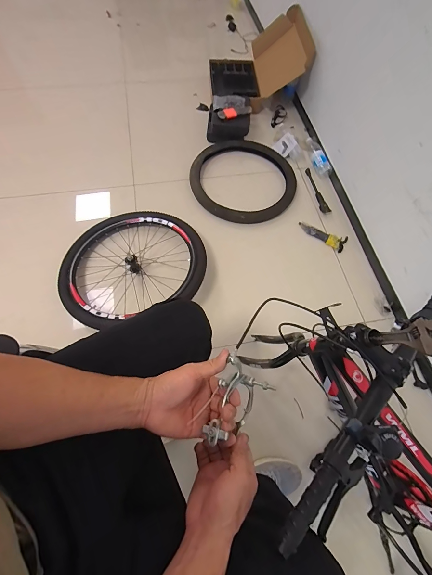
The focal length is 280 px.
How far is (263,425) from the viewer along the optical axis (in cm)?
92.1

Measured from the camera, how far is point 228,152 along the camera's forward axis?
1.32 metres

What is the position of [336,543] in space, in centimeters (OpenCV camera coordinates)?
(39.4, 83.9, 93.9)

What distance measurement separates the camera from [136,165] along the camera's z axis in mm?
1628

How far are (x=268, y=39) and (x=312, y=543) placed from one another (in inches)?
78.23

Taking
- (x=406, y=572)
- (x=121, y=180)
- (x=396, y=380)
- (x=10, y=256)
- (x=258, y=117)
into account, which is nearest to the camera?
(x=396, y=380)

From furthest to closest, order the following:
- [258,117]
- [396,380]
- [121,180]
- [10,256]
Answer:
[121,180] → [258,117] → [10,256] → [396,380]

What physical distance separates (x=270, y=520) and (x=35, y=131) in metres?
2.00

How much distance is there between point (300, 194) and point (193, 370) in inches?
43.51

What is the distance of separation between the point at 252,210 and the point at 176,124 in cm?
79.0

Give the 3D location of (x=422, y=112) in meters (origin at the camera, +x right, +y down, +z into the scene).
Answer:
(0.631, -0.534, 0.868)

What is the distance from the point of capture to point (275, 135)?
1452 mm

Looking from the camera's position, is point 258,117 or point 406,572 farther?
point 258,117

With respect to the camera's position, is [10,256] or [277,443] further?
[10,256]

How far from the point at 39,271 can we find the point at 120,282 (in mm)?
505

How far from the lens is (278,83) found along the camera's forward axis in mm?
1331

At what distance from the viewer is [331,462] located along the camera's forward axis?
39.7cm

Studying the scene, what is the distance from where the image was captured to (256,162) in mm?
1302

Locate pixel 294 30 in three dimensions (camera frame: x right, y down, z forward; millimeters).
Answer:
(381, -1251, 1373)

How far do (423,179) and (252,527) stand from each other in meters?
1.03

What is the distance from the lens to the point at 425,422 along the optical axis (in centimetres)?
90.3

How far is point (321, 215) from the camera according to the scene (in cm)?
123.4

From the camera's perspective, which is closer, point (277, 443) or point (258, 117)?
point (277, 443)
